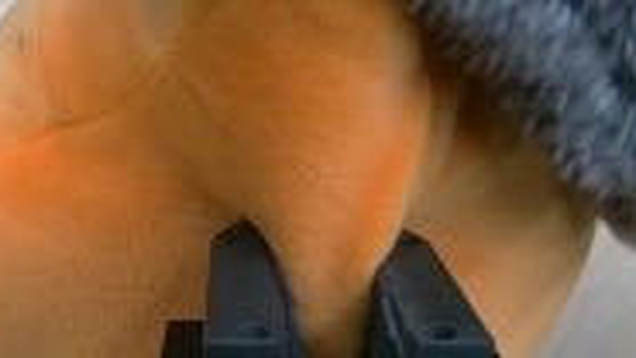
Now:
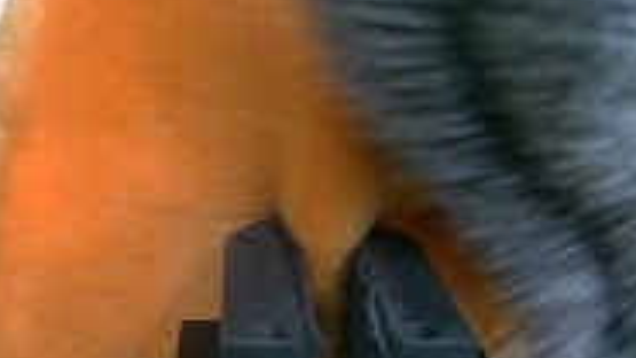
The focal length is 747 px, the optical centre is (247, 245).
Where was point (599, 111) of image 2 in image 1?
moved
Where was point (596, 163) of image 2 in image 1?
moved
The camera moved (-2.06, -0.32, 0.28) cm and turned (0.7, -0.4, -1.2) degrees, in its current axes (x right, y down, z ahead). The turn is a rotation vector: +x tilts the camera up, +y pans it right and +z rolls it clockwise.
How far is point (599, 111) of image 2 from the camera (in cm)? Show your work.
Same point in image 1: it moved, so can't triangulate
Depth ≈ 9.6 cm
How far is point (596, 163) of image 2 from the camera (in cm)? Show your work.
Same point in image 1: it moved, so can't triangulate
Depth ≈ 9.7 cm
